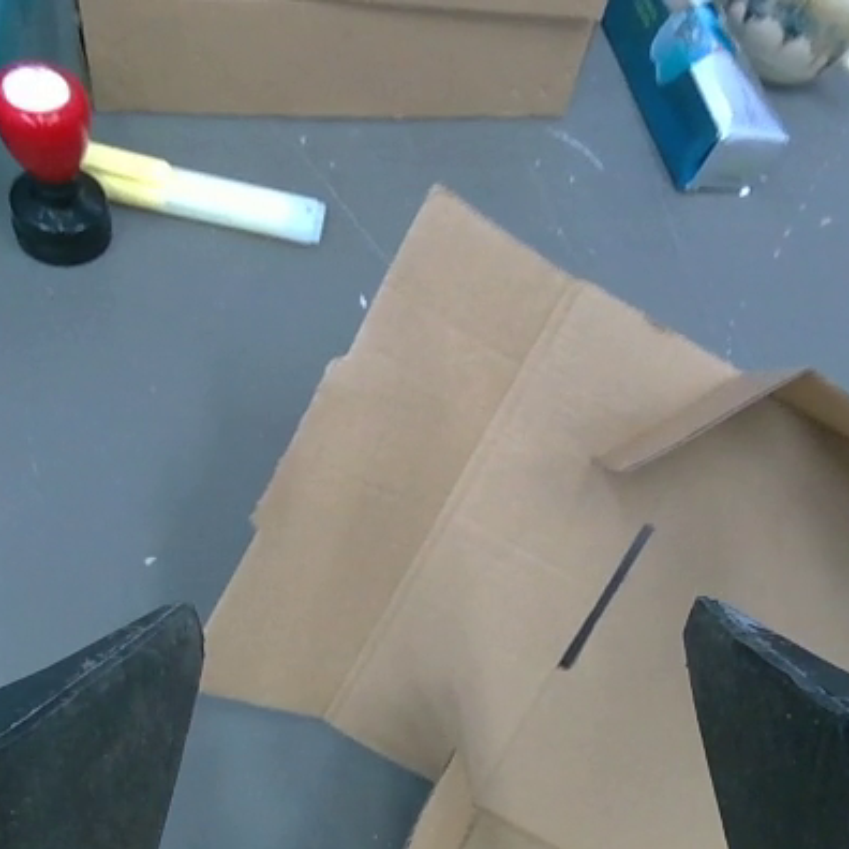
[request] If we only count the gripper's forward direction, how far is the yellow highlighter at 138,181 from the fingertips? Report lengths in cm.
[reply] ~28 cm
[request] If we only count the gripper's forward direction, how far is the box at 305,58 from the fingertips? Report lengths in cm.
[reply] ~36 cm
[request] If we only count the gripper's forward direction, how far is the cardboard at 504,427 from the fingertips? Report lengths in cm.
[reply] ~12 cm
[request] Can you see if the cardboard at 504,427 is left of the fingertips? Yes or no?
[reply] No
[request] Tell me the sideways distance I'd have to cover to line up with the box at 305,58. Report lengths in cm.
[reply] 7 cm to the left
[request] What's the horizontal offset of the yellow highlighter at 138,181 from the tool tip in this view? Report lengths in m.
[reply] 0.14 m to the left
